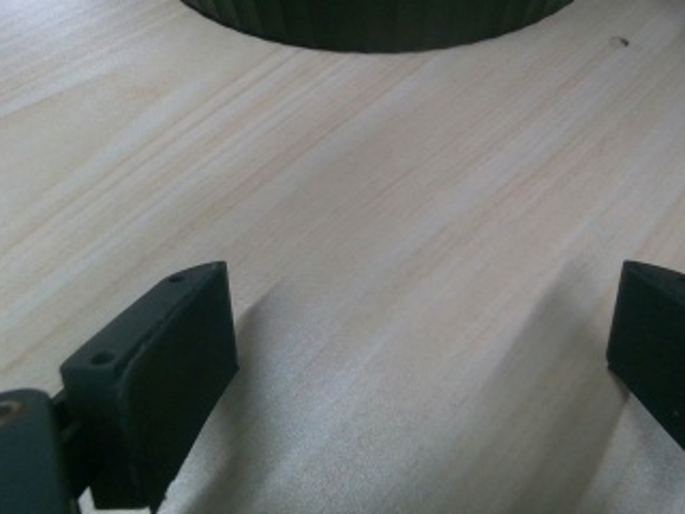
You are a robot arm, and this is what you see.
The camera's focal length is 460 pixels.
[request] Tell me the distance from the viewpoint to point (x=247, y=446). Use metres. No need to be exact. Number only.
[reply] 0.09
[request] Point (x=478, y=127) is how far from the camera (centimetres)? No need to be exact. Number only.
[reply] 13
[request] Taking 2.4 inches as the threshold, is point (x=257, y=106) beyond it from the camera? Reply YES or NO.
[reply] YES
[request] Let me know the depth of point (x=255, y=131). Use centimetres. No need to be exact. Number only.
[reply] 13
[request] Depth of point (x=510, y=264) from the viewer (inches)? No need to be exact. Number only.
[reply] 4
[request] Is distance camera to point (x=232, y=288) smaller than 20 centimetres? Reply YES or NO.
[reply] YES
